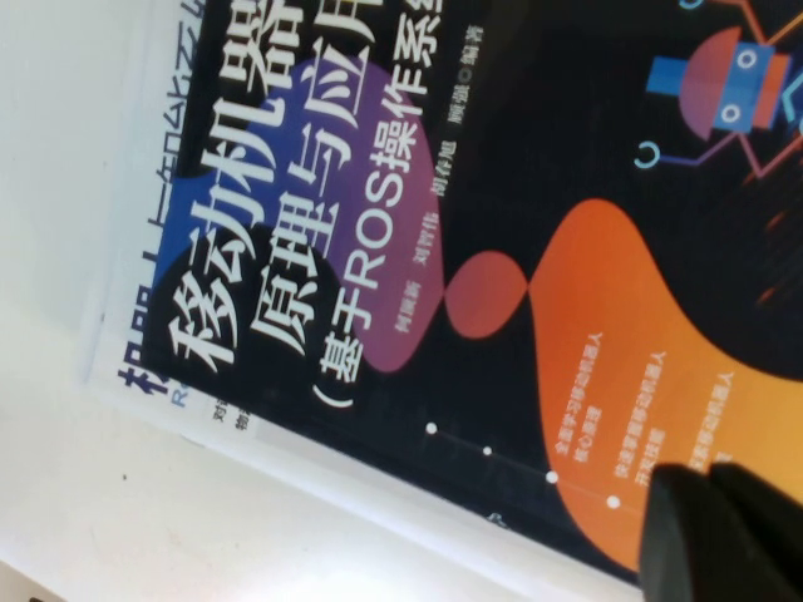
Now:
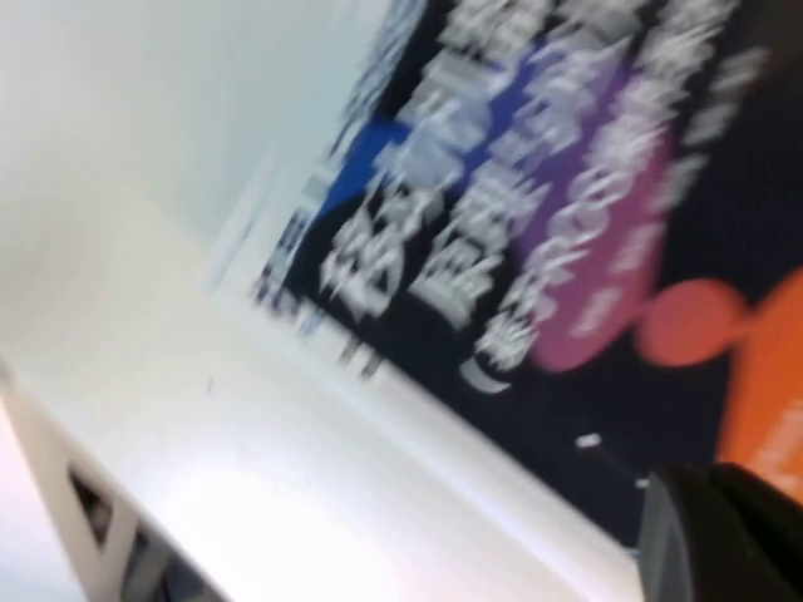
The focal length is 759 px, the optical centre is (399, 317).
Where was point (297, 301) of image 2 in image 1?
[162, 372]
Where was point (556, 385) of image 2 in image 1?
[391, 386]
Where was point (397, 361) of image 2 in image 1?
[258, 405]
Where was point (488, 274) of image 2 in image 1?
[309, 301]
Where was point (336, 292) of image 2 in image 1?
[188, 355]
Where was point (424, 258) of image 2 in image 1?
[255, 300]
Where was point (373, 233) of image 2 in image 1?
[204, 290]
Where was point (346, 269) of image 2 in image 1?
[190, 331]
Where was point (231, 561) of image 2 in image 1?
out of view
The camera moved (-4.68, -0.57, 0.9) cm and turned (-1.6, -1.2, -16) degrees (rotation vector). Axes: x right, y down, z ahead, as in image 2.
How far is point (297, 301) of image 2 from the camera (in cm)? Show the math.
Match in image 1: (162, 372)
Lens distortion: small
With the camera's turn undone = (162, 372) rotated by (1.6, 1.2, 16) degrees = (176, 286)
Disparity in x = 176 - 297 = -121 px
Pixels from centre = 176 - 399 = -223 px
Depth = (focal length · move right - pixels from centre · move ahead) / disparity = (759 · (-4.68) - (-223) · 0.9) / (-121) = (-3552.12 - (-200.7)) / (-121) = -3351.42 / (-121) = 27.7 cm
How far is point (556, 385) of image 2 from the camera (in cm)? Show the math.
Match in image 1: (391, 386)
Lens distortion: small
With the camera's turn undone = (391, 386) rotated by (1.6, 1.2, 16) degrees = (391, 362)
Disparity in x = 391 - 556 = -165 px
Pixels from centre = 391 - 399 = -8 px
Depth = (focal length · move right - pixels from centre · move ahead) / disparity = (759 · (-4.68) - (-8) · 0.9) / (-165) = (-3552.12 - (-7.2)) / (-165) = -3544.92 / (-165) = 21.5 cm
